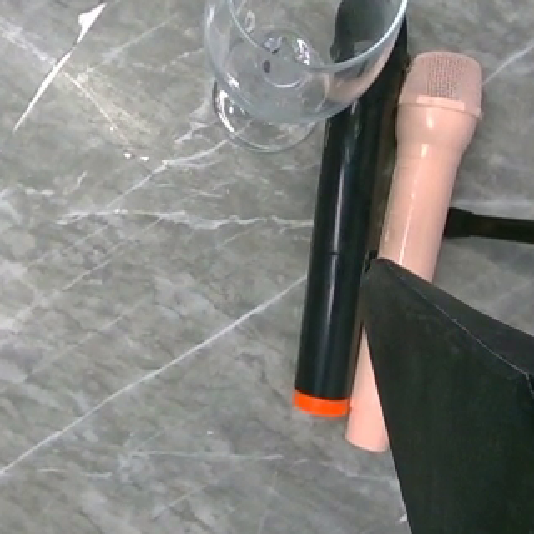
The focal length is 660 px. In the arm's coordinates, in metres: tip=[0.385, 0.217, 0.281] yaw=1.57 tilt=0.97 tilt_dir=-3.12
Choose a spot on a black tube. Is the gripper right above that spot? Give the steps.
Black tube: pixel (346, 227)
Going straight down, the gripper lands at: (204, 258)
Error right in the image ≈ 0.082 m
Error up in the image ≈ 0.018 m
Image right, in the arm's axes = (cos(yaw), sin(yaw)) = (cos(1.57), sin(1.57)) = (0.001, 1.000)
Image up, in the arm's axes = (-sin(yaw), cos(yaw)) = (-1.000, 0.001)
Move = error right · image right + error up · image up = 0.082 · (0.001, 1.000) + 0.018 · (-1.000, 0.001) = (-0.018, 0.082) m
Goal = tip + move = (0.385, 0.217) + (-0.018, 0.082) = (0.367, 0.299) m
Length of the move = √((-0.018)² + 0.082²) = 0.084 m
Lined up (within 0.02 m)? 0.084 ≥ 0.02, so no
